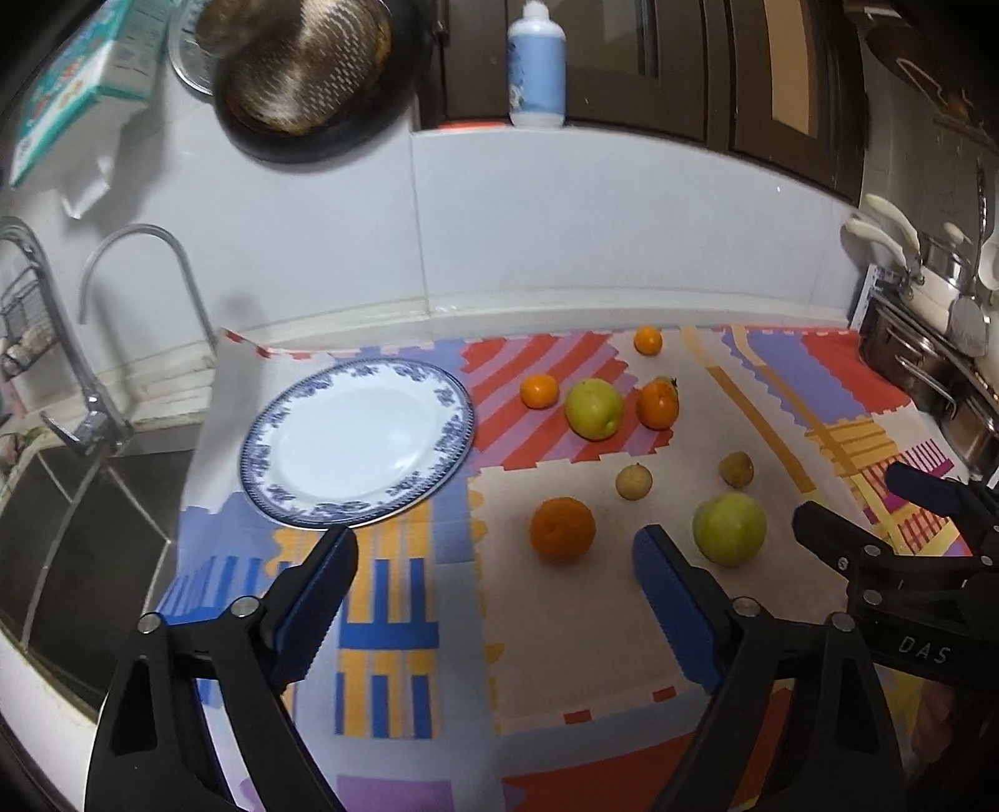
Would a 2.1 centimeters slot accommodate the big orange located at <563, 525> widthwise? no
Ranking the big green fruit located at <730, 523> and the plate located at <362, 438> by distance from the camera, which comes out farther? plate
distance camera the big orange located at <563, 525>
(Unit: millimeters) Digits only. 217
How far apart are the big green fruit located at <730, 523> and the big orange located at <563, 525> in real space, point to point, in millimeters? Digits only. 109
